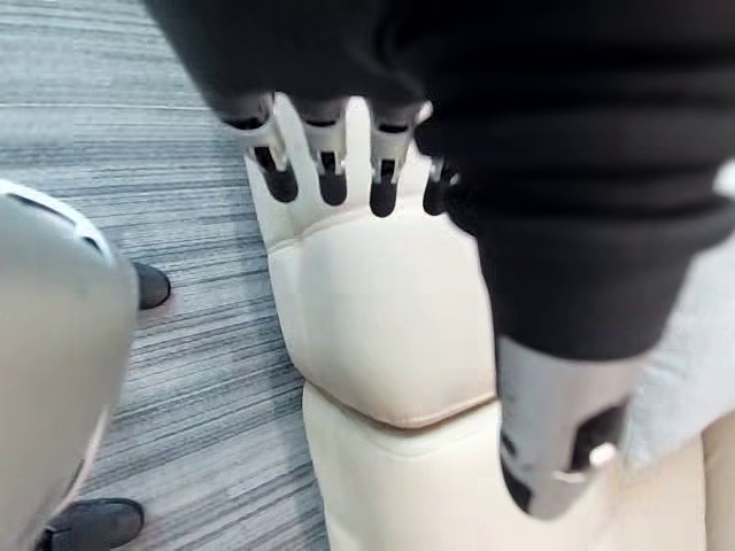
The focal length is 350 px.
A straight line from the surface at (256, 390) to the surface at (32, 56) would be 57.9 centimetres long.
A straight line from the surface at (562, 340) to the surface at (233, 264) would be 58.3 centimetres long.
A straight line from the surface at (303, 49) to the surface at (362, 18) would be 1.4 centimetres long.
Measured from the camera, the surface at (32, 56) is 46.8 centimetres away.
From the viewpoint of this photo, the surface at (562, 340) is 5.8 centimetres away.
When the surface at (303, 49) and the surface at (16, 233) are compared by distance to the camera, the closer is the surface at (303, 49).
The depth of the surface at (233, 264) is 57.4 centimetres.
